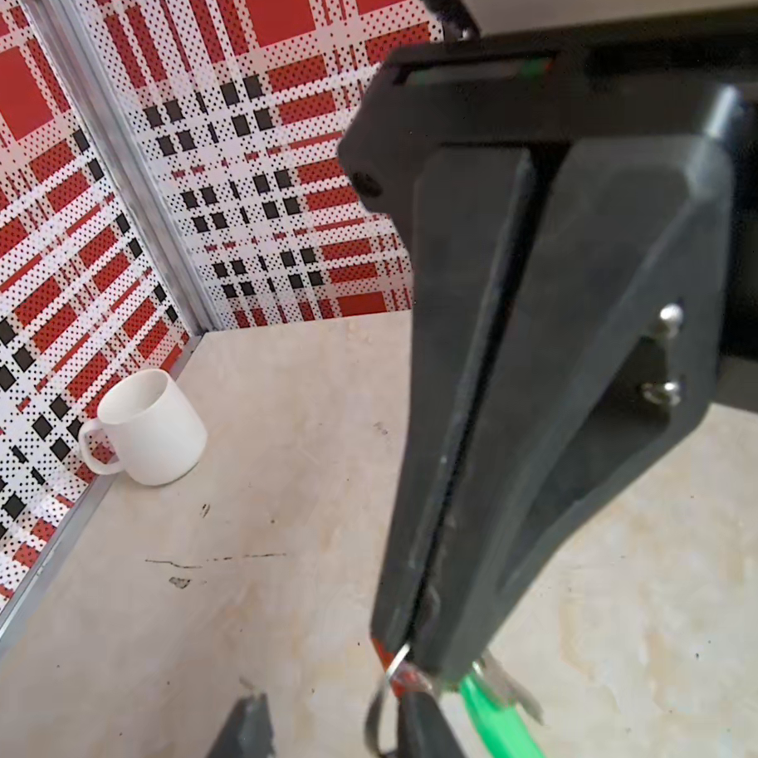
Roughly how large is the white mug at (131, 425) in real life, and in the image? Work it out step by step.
Real size ~ 11.0 cm
Endpoints: (107, 393), (173, 480)
Size in pixels = sqrt((173 - 107)**2 + (480 - 393)**2) = 109 px
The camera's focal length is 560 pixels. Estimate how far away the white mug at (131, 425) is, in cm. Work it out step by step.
Distance = focal length * real size / size in pixels = 560 * 11.0 / 109 = 56.5 cm
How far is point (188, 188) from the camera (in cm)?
75.2
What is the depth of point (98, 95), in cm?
68.3
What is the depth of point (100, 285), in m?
0.716
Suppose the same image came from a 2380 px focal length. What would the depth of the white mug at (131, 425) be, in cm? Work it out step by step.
Distance = focal length * real size / size in pixels = 2380 * 11.0 / 109 = 240.2 cm
